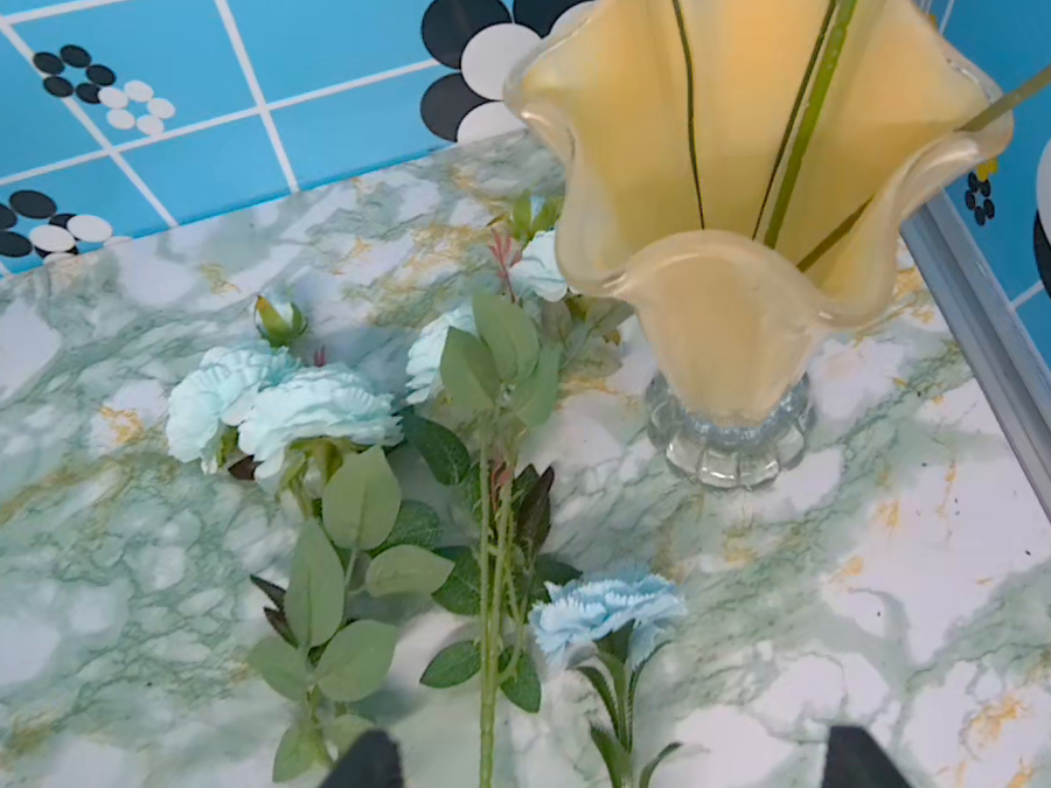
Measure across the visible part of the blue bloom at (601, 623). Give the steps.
Actual size ≈ 6.6 cm
Edge pixels: (537, 646), (681, 597)
Apparent size = sqrt((681 - 537)^2 + (646 - 597)^2) = 152 px
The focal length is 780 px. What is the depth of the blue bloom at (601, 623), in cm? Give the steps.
Distance from the camera = focal length * actual size / apparent size = 780 * 6.6 / 152 = 33.9 cm
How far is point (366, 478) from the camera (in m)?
0.377
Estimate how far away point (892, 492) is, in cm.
40.1
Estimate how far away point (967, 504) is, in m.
0.395
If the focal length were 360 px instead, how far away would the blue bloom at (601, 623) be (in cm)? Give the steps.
Distance from the camera = focal length * actual size / apparent size = 360 * 6.6 / 152 = 15.6 cm
